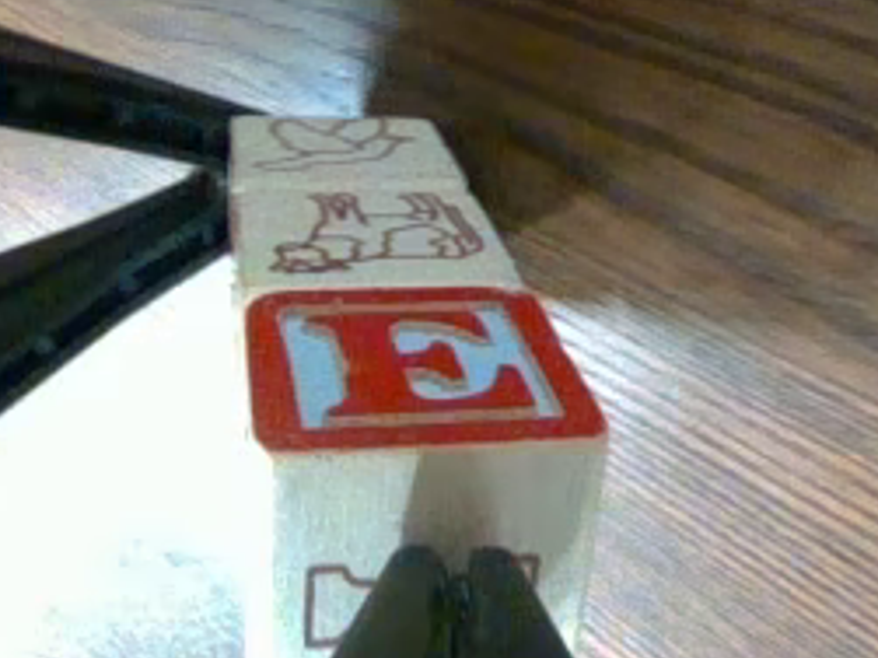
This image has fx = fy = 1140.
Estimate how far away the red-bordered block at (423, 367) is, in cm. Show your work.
Actual size ≈ 3.1 cm
Opposite edges: (250, 372), (572, 364)
Apparent size = sqrt((572 - 250)^2 + (372 - 364)^2) = 322 px
Depth = focal length * actual size / apparent size = 1140 * 3.1 / 322 = 11.0 cm
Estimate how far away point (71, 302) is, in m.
0.165
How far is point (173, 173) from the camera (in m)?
0.238
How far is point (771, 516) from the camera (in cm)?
14.7
